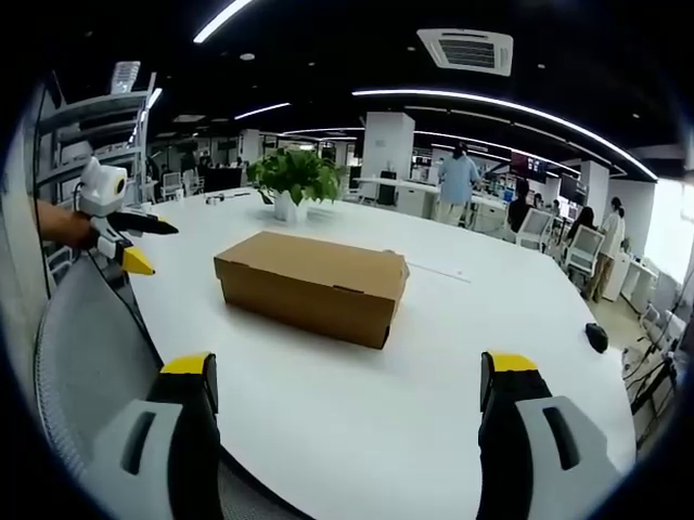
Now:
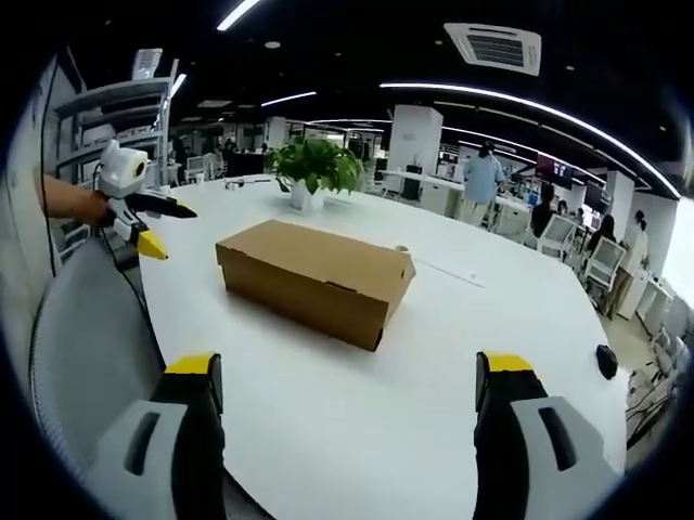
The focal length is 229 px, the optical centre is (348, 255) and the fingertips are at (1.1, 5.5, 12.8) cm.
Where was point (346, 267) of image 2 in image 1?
[348, 271]
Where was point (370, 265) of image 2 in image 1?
[371, 269]
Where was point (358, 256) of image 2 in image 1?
[356, 260]
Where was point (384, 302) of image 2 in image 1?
[391, 300]
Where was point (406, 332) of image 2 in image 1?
[407, 330]
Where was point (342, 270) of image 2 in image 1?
[344, 274]
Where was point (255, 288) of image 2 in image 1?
[256, 299]
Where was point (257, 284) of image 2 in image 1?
[258, 294]
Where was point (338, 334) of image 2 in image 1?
[345, 336]
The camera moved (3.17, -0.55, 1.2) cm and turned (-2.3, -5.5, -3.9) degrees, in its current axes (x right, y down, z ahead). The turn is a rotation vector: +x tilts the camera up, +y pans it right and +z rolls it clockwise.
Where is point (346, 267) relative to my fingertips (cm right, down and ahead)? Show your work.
Same point in image 1: (348, 271)
Lens distortion: small
Without the rotation = (348, 271) rotated by (2.3, 5.5, 3.9) degrees = (369, 263)
Disparity in x = 369 − 346 = 23 px
Pixels from centre = 369 − 348 = 21 px
Depth = (focal length × move right − pixels from centre × move ahead) ÷ disparity = (229 × 3.17 − 21 × 1.2) ÷ 23 = (725.93 − 25.2) ÷ 23 = 700.73 ÷ 23 = 30.5 cm
Right of the camera = (x − centre x) × depth ÷ focal length = (346 − 348) × 30.5 ÷ 229 = -0.3 cm
Down from the camera = (y − centre y) × depth ÷ focal length = (267 − 255) × 30.5 ÷ 229 = 1.6 cm
From the fingertips = (right, down, depth) − fingertips = (-0.3, 1.6, 30.5) − (1.1, 5.5, 12.8) = (-1.4, -3.9, 17.7) cm
Between the fingers? no
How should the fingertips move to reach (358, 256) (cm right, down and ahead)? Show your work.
Same point in image 1: (356, 260)
Lens distortion: small
Without the rotation = (356, 260) rotated by (2.3, 5.5, 3.9) degrees = (378, 252)
Disparity in x = 378 − 358 = 20 px
Pixels from centre = 378 − 348 = 30 px
Depth = (focal length × move right − pixels from centre × move ahead) ÷ disparity = (229 × 3.17 − 30 × 1.2) ÷ 20 = (725.93 − 36) ÷ 20 = 689.93 ÷ 20 = 34.5 cm
Right of the camera = (x − centre x) × depth ÷ focal length = (358 − 348) × 34.5 ÷ 229 = 1.5 cm
Down from the camera = (y − centre y) × depth ÷ focal length = (256 − 255) × 34.5 ÷ 229 = 0.2 cm
From the fingertips = (right, down, depth) − fingertips = (1.5, 0.2, 34.5) − (1.1, 5.5, 12.8) = (0.4, -5.3, 21.7) cm
Between the fingers? no
